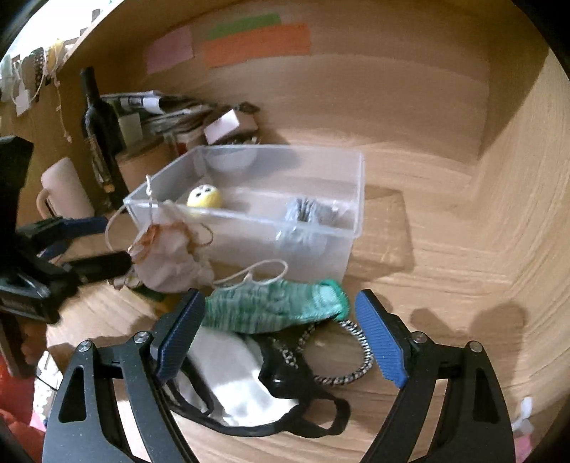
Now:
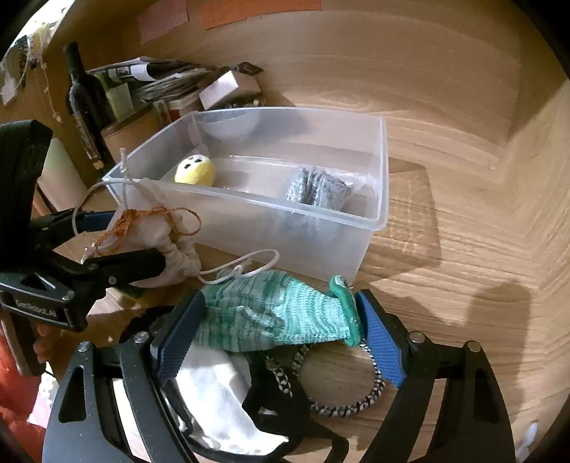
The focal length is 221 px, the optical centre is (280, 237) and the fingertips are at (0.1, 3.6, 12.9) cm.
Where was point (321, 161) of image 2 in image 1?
[311, 191]
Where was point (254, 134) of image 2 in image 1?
[252, 168]
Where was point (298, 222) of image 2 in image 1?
[295, 238]
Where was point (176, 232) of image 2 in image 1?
[192, 244]
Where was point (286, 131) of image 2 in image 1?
[280, 165]
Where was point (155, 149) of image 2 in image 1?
[168, 177]
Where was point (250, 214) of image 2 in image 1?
[258, 233]
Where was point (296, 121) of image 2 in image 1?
[289, 157]
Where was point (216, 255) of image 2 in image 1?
[226, 268]
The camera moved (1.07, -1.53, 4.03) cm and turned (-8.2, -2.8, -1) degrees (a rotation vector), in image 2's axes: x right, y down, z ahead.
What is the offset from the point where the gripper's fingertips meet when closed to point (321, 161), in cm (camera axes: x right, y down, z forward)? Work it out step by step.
In image 1: (311, 191)
Lens distortion: small
Without the rotation = (311, 191) rotated by (8.2, 2.8, 1) degrees = (325, 157)
Disparity in x = 325 − 321 = 4 px, too small to triangulate
Depth by eye ≈ 24.7 cm
Right of the camera ≈ 4.8 cm
Down from the camera ≈ -8.9 cm
Offset = (right, down, depth) − fingertips = (4.8, -8.9, 24.7) − (0.1, 3.6, 12.9) = (4.7, -12.5, 11.8) cm
Between the fingers? no
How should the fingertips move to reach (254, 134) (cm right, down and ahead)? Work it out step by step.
In image 1: (252, 168)
Lens distortion: small
Without the rotation = (252, 168) rotated by (8.2, 2.8, 1) degrees = (263, 131)
Disparity in x = 263 − 254 = 9 px, too small to triangulate
Depth by eye ≈ 24.9 cm
Right of the camera ≈ -3.2 cm
Down from the camera ≈ -12.6 cm
Offset = (right, down, depth) − fingertips = (-3.2, -12.6, 24.9) − (0.1, 3.6, 12.9) = (-3.3, -16.2, 12.0) cm
Between the fingers? no
